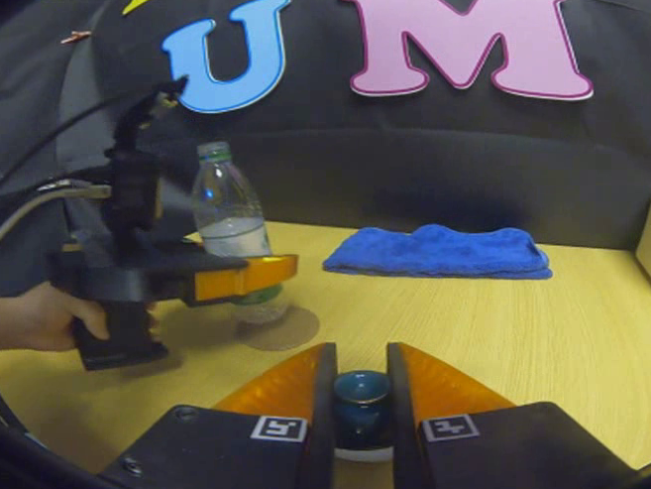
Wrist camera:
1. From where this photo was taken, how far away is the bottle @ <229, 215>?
Maybe 27.5 centimeters.
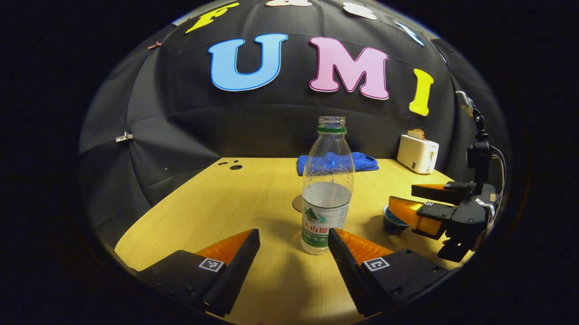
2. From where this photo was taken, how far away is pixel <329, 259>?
Maybe 17.6 centimeters.
